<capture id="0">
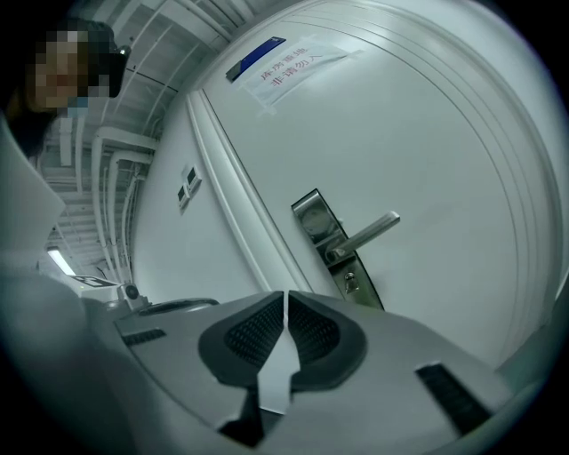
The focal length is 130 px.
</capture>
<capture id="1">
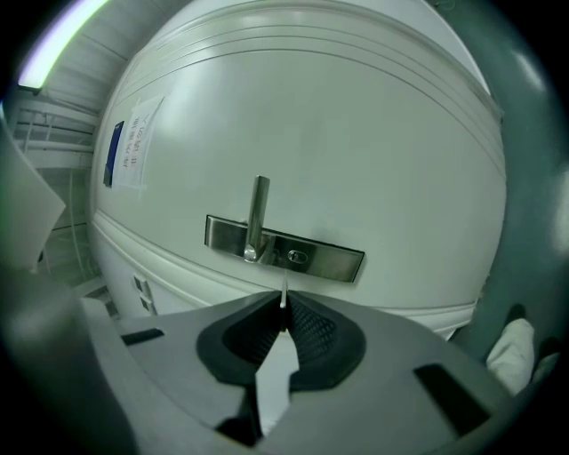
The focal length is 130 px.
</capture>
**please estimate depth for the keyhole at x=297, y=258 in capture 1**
24.8 centimetres

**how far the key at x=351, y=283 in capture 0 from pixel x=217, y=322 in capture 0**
27.2 centimetres

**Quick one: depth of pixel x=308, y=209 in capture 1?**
23.9 centimetres

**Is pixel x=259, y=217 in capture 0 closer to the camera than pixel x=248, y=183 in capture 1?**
no

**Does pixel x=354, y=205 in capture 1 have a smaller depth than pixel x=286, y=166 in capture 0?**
yes

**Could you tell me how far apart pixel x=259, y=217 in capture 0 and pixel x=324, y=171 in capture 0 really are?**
19.3 centimetres

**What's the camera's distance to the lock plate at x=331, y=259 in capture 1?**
24.3 centimetres

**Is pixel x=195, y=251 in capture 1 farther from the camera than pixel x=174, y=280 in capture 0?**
no

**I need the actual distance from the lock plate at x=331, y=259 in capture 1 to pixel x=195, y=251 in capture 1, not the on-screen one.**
30.6 centimetres

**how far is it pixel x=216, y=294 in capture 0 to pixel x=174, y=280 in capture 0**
44.1 centimetres

